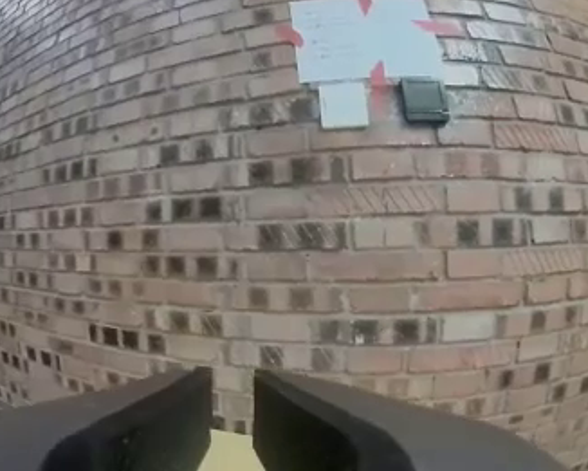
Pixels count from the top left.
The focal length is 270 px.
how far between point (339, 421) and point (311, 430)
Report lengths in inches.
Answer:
My estimate is 0.5 in.
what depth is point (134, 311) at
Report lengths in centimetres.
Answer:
The camera is 53.8 cm from point (134, 311).
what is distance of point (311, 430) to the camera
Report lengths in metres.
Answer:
Its depth is about 0.074 m.
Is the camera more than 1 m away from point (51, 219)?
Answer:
nope
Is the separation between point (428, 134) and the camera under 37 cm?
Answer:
nope
